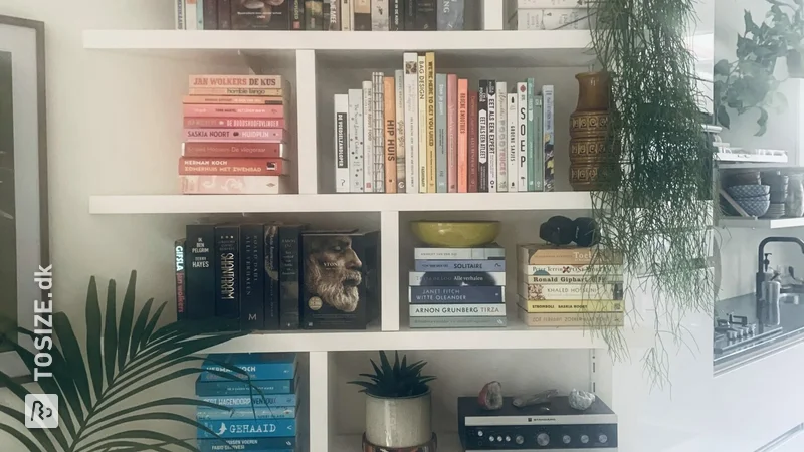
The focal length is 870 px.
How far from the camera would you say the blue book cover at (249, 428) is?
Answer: approx. 1.864 metres
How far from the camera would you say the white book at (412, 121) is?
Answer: approx. 1.830 metres
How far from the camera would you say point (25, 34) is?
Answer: approx. 1.839 metres
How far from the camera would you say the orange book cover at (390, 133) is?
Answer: approx. 1.838 metres
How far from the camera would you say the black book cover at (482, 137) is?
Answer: approx. 1.848 metres
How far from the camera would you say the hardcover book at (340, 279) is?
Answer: approx. 1.863 metres
